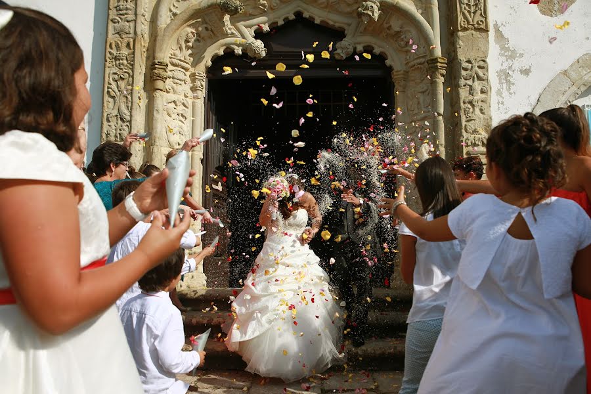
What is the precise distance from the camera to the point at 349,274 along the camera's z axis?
222 inches

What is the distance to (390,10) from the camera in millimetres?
6852

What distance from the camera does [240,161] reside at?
922 centimetres

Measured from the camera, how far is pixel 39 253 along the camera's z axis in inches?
36.5

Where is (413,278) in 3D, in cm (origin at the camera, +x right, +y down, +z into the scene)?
(75, 52, 311)

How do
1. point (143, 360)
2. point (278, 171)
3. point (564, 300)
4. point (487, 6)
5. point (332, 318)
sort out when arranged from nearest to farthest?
1. point (564, 300)
2. point (143, 360)
3. point (332, 318)
4. point (487, 6)
5. point (278, 171)

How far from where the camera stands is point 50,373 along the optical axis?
1032mm

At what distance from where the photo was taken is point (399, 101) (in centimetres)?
693

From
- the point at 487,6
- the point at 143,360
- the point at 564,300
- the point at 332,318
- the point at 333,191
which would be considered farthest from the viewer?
the point at 333,191

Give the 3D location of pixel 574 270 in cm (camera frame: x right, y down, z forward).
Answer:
(110, 29, 194)

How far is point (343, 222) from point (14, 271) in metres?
5.12

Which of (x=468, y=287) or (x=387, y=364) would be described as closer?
(x=468, y=287)

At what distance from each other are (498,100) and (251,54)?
3508mm

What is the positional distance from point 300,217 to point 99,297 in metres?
4.62

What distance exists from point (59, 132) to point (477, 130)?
20.3 feet

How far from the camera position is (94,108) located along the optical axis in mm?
6695

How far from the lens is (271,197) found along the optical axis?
218 inches

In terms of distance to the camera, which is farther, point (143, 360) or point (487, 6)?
point (487, 6)

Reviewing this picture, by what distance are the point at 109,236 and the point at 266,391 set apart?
11.1 ft

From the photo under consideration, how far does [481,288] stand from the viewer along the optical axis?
1.98m

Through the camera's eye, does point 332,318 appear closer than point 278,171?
Yes

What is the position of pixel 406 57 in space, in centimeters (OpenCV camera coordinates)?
(158, -199, 698)

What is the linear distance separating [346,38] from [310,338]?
4383 millimetres
